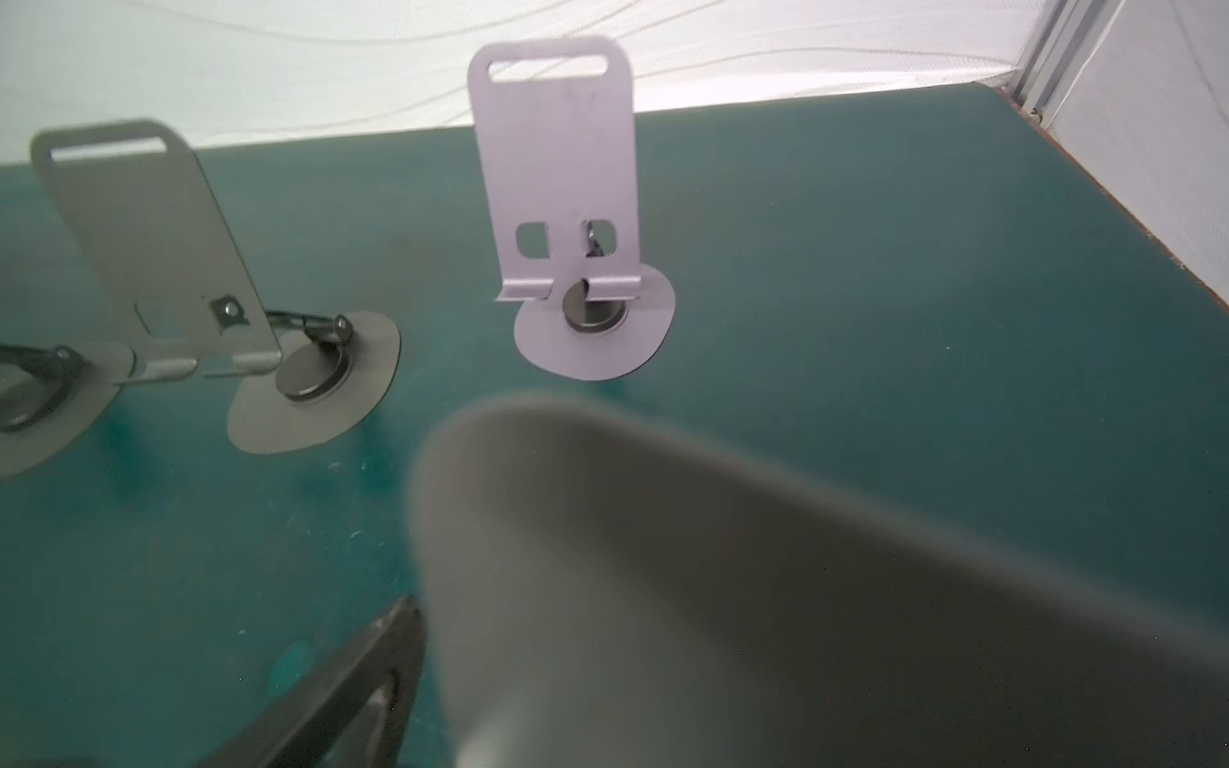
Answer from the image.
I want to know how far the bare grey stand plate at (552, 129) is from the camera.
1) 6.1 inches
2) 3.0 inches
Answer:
1) 6.1 inches
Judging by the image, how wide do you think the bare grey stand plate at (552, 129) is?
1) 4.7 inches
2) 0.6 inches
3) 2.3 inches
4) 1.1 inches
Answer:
3) 2.3 inches
